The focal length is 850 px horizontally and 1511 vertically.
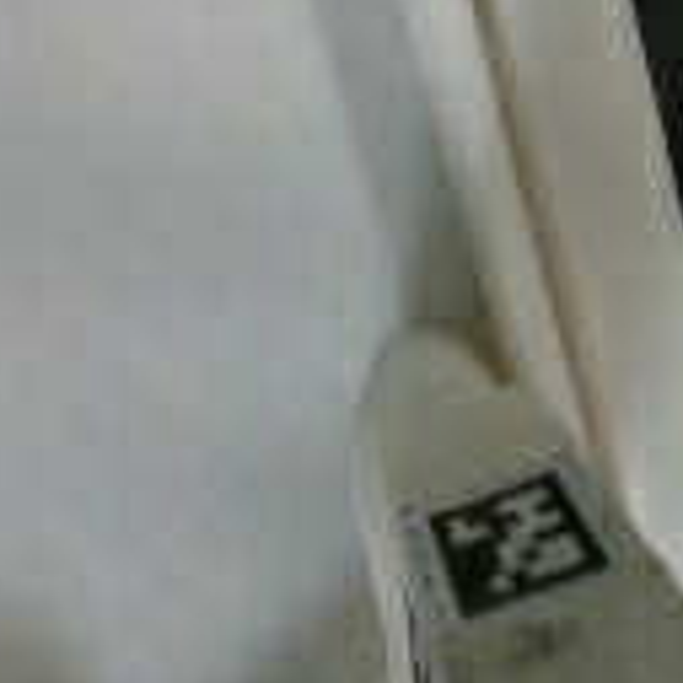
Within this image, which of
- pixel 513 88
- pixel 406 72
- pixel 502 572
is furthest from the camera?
pixel 406 72

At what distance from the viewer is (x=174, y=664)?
0.179 meters

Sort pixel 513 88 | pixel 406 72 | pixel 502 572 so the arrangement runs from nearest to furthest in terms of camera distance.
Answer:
pixel 502 572, pixel 513 88, pixel 406 72

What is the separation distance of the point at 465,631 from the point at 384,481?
0.034 m

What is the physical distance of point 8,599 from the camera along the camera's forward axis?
0.173 meters

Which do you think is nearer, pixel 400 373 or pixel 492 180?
pixel 492 180

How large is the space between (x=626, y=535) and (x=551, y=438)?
0.076 ft

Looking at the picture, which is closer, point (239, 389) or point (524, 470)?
point (524, 470)

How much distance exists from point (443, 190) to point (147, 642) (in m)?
0.081

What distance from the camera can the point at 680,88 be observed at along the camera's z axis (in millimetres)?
179

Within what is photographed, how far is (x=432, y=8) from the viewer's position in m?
0.142

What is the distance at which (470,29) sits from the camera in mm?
142

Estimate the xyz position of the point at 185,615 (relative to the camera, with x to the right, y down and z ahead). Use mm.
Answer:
(-33, 32, 178)

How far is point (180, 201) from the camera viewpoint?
16.6 cm

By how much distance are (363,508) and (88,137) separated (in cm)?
6.8

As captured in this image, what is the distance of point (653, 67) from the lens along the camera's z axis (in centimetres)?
17.8

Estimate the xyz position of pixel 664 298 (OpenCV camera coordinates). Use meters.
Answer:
(0.059, -0.004, 0.154)

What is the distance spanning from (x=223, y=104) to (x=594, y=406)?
77 mm

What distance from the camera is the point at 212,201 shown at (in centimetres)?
16.7

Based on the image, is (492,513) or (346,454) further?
(346,454)

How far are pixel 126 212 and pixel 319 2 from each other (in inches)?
1.72

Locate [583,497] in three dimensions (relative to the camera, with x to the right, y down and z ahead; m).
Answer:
(0.035, 0.013, 0.124)

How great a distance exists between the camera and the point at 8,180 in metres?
0.161
